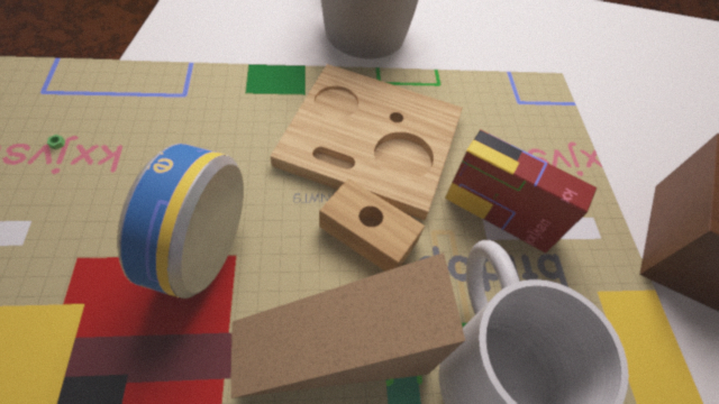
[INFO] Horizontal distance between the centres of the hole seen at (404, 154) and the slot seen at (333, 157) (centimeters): 5.3 cm
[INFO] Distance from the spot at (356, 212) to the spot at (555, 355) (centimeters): 14.5 cm
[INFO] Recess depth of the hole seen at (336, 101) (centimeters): 0.4 cm
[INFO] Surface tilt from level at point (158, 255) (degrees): 53°
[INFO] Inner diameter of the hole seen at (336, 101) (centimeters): 3.6 cm
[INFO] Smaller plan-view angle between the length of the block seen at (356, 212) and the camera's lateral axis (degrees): 35°
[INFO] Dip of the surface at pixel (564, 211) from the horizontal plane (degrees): 90°
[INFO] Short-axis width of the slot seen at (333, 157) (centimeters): 1.3 cm
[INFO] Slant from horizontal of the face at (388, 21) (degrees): 85°
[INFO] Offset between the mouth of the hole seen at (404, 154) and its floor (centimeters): 0.9 cm
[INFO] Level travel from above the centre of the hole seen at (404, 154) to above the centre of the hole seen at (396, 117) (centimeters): 3.8 cm
